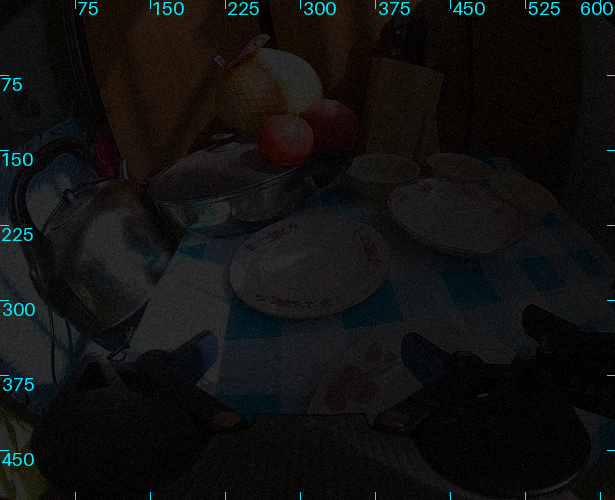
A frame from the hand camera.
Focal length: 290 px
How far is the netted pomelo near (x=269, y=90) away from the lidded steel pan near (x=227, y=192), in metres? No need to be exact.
0.15 metres

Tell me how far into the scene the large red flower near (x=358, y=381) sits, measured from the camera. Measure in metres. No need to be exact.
0.19 metres

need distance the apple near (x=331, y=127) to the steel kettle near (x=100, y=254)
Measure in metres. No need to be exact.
0.34 metres

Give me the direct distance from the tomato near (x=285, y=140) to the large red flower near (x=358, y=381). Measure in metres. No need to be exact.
0.25 metres

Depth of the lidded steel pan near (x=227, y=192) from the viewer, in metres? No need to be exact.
0.30 metres

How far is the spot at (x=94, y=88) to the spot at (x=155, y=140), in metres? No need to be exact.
0.31 metres

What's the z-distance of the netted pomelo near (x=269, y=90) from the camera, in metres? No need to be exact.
0.32 metres

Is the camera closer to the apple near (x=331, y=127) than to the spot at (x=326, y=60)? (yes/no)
Yes

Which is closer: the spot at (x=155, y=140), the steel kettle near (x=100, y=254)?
The steel kettle near (x=100, y=254)

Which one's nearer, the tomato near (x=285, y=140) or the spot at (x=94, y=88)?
The tomato near (x=285, y=140)

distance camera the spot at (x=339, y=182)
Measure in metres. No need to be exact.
0.48 metres

